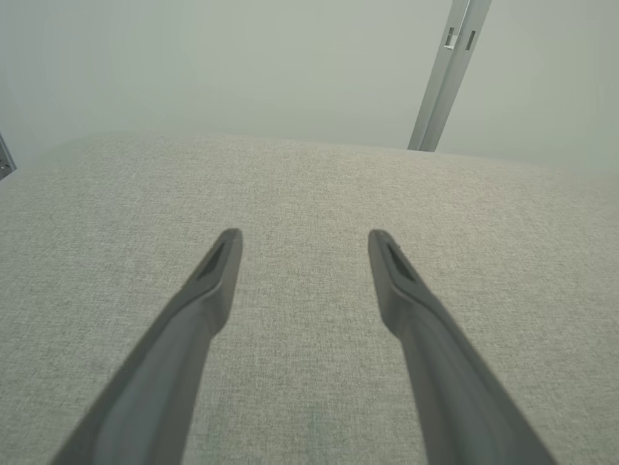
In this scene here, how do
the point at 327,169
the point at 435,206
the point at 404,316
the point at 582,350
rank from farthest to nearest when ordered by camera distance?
the point at 327,169, the point at 435,206, the point at 582,350, the point at 404,316

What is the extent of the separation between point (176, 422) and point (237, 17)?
0.675 m

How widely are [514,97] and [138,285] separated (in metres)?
0.822

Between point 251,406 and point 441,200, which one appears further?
point 441,200

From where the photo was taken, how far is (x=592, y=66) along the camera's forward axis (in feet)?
2.155

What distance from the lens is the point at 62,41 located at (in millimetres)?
558

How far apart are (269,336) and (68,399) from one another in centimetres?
10.8

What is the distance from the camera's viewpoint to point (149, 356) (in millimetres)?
63

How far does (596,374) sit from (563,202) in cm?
22.8

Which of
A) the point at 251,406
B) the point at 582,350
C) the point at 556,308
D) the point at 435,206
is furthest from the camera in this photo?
the point at 435,206

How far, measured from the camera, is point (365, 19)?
1.909ft

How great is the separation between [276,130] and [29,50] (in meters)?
0.520

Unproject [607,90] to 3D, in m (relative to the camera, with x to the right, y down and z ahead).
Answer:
(0.672, -0.319, 0.692)

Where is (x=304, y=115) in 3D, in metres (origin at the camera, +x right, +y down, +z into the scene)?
(-0.011, -0.259, 0.687)

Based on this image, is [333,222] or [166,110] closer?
[333,222]

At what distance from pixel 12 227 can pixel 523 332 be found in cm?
39.1

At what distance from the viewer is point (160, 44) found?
57.9cm

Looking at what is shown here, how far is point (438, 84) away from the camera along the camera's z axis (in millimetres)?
667

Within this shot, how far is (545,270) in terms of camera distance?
0.848ft

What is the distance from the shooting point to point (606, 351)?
0.683ft

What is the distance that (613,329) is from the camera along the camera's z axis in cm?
22.1

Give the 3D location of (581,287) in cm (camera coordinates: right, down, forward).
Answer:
(21.3, 4.3, 24.8)
